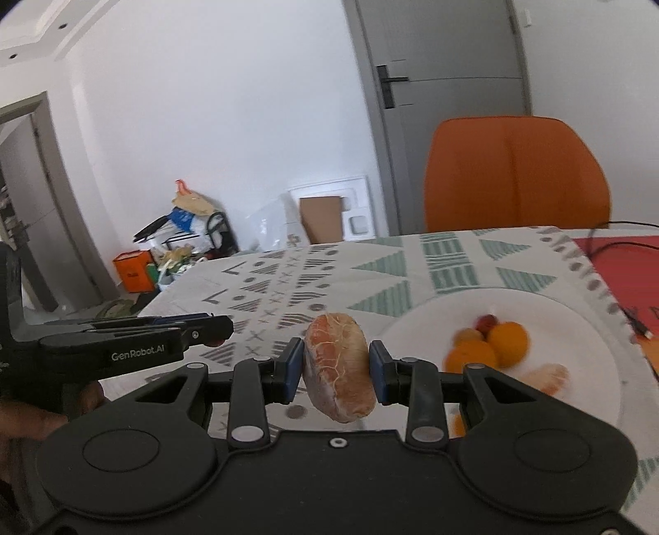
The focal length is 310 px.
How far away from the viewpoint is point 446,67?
1.222 m

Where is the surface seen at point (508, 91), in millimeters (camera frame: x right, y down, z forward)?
(877, -938, 1205)

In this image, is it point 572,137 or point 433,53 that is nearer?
point 572,137

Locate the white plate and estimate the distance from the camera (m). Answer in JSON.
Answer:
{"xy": [584, 362], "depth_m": 0.180}

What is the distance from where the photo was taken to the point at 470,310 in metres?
0.266

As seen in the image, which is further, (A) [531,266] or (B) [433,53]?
(B) [433,53]

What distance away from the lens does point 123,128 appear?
164.0 cm

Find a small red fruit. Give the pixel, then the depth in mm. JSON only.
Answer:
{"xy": [486, 322], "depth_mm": 250}

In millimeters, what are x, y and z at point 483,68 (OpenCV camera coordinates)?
(733, -1034, 1176)

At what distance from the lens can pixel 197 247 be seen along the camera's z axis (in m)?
1.824

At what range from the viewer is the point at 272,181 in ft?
5.687

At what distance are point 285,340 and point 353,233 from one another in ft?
4.878

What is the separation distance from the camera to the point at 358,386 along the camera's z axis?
0.375 feet

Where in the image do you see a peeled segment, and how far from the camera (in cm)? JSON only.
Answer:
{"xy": [547, 378], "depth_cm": 18.7}

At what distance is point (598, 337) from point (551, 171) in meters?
0.564

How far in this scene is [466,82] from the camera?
1.238m

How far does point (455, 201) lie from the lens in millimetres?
609

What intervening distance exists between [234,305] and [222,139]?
1583mm

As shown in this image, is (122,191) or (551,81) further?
(122,191)

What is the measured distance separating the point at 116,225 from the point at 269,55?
1.873 m
